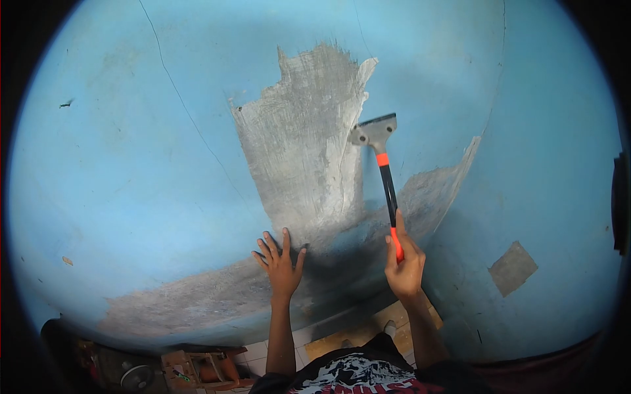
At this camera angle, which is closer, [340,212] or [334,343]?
[340,212]

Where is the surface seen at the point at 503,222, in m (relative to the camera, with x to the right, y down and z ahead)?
(0.804, 0.083, 0.606)

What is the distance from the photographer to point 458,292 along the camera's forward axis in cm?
104.0

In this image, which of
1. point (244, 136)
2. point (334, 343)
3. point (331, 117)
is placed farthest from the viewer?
point (334, 343)

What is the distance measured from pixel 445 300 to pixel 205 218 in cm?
165.7

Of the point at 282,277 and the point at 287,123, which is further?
the point at 282,277

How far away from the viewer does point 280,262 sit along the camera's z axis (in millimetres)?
496

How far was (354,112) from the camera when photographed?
0.325 meters

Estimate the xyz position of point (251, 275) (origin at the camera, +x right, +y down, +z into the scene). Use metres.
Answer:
(-0.211, 0.225, 0.580)

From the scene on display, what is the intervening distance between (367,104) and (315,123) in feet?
0.334

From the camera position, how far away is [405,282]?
0.324 m

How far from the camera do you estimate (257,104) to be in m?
0.252

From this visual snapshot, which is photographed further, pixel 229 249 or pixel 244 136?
pixel 229 249

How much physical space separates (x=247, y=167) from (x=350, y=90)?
0.212 m

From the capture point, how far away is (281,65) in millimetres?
222

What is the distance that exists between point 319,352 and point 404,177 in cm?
136.7

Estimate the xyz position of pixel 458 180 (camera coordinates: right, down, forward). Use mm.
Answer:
(614, -103, 737)

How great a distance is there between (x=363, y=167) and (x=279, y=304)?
1.236 ft

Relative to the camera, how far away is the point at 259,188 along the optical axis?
1.196 ft

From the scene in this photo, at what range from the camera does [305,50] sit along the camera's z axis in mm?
217

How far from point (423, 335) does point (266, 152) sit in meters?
0.468

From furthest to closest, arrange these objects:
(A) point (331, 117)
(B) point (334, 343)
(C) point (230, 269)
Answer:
(B) point (334, 343) > (C) point (230, 269) > (A) point (331, 117)

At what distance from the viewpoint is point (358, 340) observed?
123.8 centimetres
